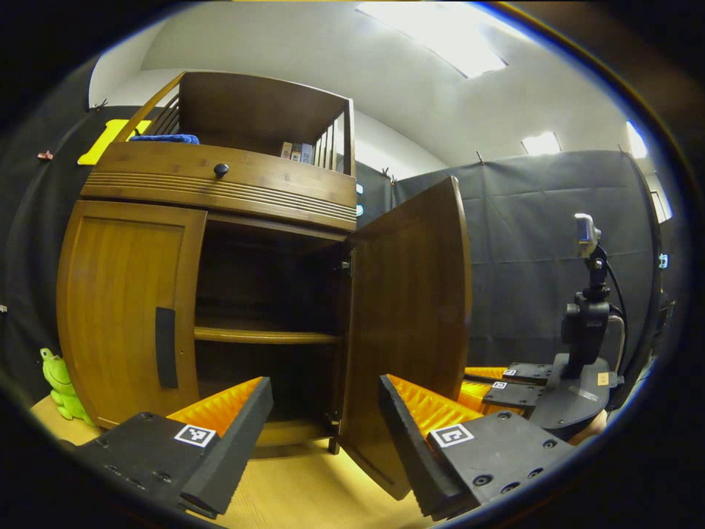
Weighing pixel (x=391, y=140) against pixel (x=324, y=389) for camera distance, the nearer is pixel (x=324, y=389).
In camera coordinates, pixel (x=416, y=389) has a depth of 11.8cm.
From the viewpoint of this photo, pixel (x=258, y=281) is 69.9cm away.
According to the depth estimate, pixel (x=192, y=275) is 31.4cm from the camera.
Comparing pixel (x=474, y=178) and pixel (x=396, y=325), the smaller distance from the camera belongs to pixel (x=396, y=325).
